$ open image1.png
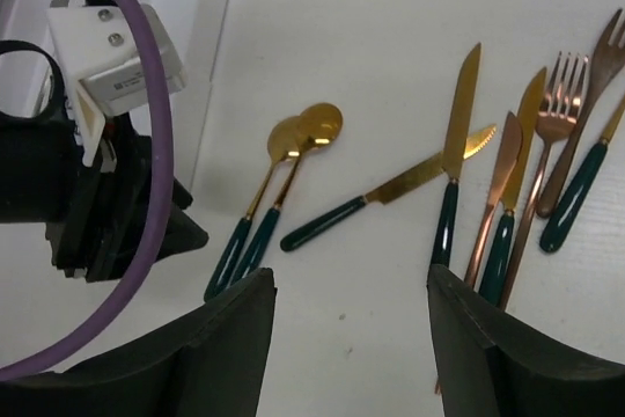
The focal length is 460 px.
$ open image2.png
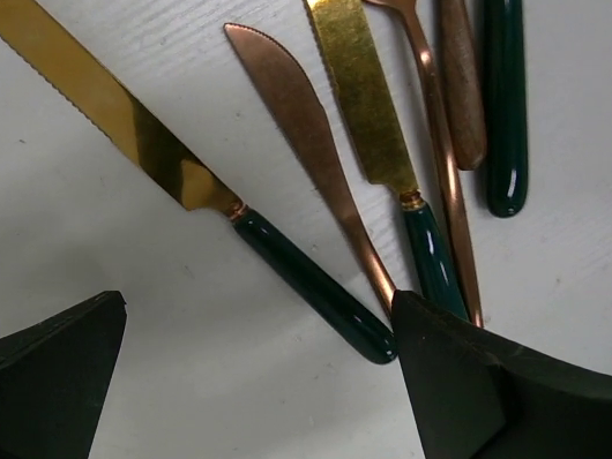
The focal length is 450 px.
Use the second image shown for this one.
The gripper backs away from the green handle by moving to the left.
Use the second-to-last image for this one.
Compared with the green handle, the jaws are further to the left in the image.
